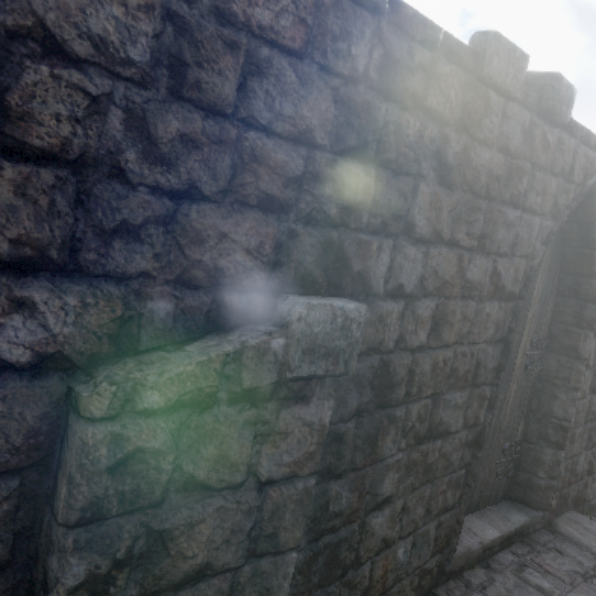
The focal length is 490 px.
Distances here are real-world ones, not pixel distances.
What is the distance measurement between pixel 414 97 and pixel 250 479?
2420 millimetres

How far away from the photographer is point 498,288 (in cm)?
433

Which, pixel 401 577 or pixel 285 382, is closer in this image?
pixel 285 382

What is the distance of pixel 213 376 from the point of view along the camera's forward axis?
2263 mm

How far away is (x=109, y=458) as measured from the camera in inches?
82.0

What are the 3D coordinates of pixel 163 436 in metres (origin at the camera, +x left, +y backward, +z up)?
(0.57, -2.20, -0.57)

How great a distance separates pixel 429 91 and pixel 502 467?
4.85m

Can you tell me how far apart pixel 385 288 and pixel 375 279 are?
0.50 feet

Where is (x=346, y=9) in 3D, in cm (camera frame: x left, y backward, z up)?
(-26, -243, 157)

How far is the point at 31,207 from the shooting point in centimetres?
186

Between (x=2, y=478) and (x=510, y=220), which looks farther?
(x=510, y=220)

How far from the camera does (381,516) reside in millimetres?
4005

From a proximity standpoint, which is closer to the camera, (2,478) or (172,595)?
(2,478)

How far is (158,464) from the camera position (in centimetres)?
223

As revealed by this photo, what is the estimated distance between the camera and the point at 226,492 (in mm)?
2514

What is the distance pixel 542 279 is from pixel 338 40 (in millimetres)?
4249

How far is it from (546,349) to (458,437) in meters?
2.32

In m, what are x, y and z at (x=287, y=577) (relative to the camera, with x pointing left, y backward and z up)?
(0.05, -2.97, -1.53)

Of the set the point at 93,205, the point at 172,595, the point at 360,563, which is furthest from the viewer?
the point at 360,563

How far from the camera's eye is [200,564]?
8.37 ft

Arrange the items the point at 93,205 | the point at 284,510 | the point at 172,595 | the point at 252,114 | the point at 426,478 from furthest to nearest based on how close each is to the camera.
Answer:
the point at 426,478 > the point at 284,510 > the point at 172,595 > the point at 252,114 > the point at 93,205

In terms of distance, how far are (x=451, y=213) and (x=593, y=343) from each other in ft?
12.9

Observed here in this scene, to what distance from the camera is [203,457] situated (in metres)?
2.37
